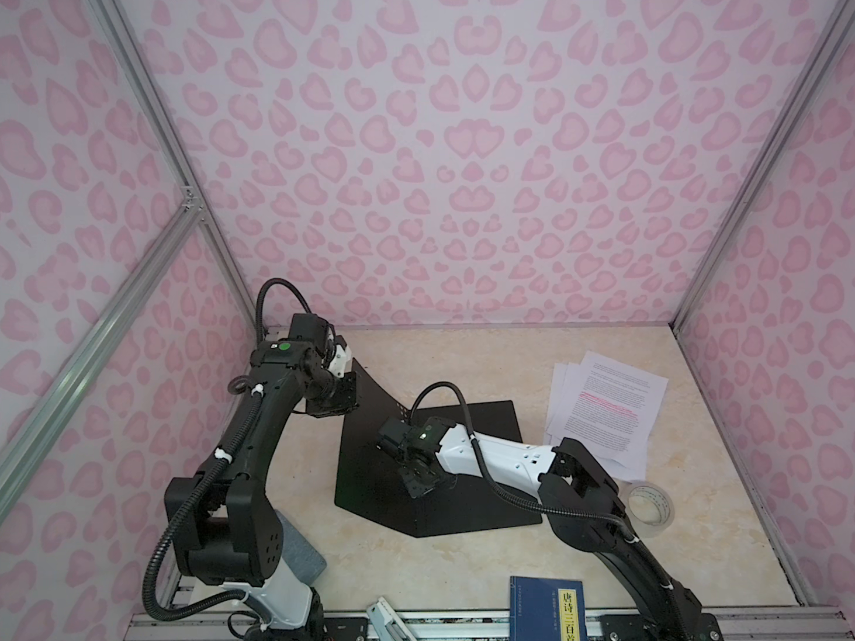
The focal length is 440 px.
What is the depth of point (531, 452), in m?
0.592
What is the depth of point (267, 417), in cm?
52.3
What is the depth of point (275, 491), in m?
0.924
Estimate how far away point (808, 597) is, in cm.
84.4
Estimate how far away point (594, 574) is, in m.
0.824
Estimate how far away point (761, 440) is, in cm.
96.8
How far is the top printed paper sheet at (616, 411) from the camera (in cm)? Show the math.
Edge pixels: (575, 401), (657, 421)
True size ≈ 19.2 cm
Apparent size = √((657 − 575)² + (421 − 401)²) = 84 px
Distance from the camera = focal length × true size / apparent size = 440 × 19.2 / 84 = 100.6 cm
